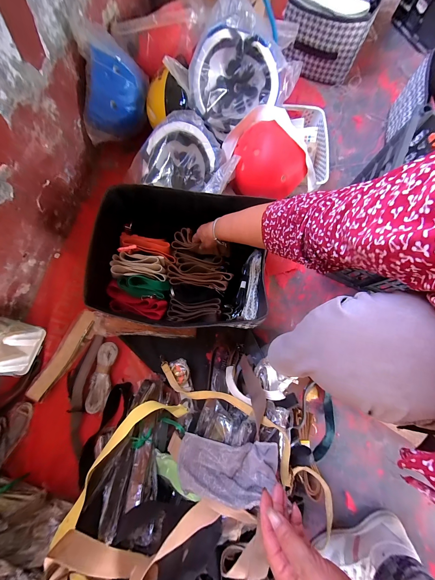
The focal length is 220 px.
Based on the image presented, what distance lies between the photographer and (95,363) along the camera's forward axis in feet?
1.91

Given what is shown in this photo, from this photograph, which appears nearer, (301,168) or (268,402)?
(268,402)

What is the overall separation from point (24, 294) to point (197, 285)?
49.8 cm

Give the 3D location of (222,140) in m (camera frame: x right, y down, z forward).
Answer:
(0.015, -0.480, 0.707)

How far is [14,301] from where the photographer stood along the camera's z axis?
60.4 centimetres

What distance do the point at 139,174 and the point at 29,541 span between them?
0.83 metres

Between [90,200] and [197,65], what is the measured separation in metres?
0.50

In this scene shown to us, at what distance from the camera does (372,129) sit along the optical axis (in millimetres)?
825

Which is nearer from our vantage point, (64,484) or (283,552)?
(283,552)

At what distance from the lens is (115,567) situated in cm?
36.7

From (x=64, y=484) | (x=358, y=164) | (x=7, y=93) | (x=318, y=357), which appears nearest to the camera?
(x=318, y=357)

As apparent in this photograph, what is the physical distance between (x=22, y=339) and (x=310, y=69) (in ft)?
4.30

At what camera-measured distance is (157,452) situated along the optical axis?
490 millimetres

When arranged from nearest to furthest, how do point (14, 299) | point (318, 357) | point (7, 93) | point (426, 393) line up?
point (426, 393) → point (318, 357) → point (7, 93) → point (14, 299)

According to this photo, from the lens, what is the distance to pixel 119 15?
688 millimetres

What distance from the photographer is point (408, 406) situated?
0.18 m

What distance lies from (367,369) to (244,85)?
0.84 meters

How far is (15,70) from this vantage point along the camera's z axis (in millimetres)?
458

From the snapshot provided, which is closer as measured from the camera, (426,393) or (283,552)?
(426,393)

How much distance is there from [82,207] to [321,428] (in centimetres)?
97.8

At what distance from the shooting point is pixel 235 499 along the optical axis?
0.39 metres

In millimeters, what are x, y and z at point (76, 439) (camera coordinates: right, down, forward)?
(-354, 374, 552)

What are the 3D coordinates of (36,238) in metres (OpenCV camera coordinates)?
(-0.497, -0.141, 0.603)
